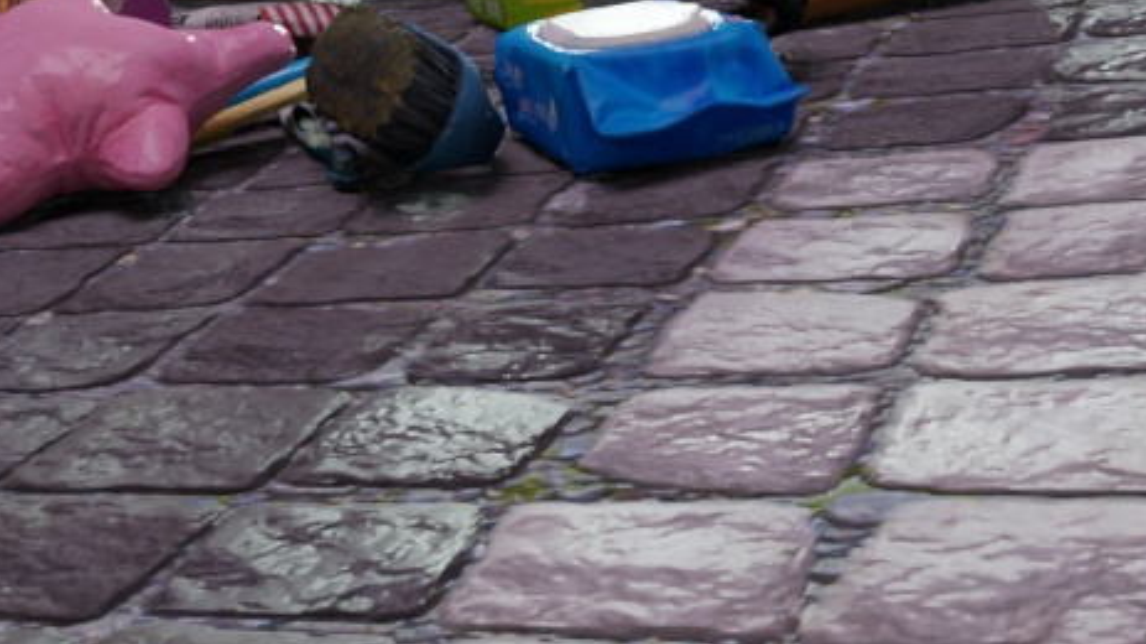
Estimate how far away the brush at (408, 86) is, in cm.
96.7
